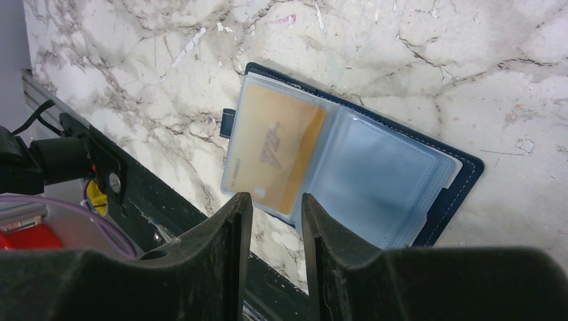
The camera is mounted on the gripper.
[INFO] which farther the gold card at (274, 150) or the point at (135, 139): The point at (135, 139).
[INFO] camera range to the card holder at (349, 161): 6.9 inches.
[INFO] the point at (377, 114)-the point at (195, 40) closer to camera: The point at (377, 114).
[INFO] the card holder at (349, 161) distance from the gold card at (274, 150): 2.0 inches.
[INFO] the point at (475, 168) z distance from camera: 5.7 inches.
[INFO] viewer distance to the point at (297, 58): 7.6 inches.
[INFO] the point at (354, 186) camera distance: 7.0 inches.
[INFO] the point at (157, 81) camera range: 11.6 inches.
